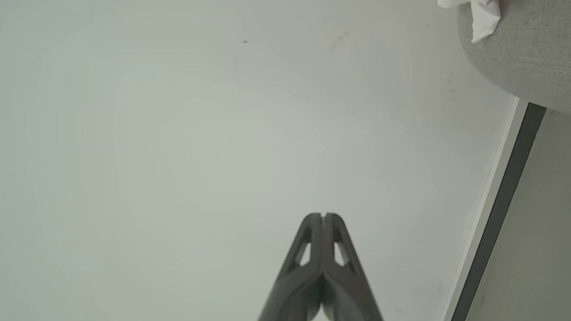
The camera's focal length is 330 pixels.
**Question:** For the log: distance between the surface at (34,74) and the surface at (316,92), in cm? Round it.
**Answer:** It's about 50 cm.

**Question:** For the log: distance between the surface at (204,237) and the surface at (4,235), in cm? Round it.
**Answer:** It's about 43 cm.

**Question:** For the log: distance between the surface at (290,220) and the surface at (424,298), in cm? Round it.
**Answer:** It's about 42 cm.

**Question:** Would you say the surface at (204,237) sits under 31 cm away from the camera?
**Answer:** no

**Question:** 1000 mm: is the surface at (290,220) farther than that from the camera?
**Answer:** no

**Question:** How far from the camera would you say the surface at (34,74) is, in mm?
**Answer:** Estimated at 634 mm.

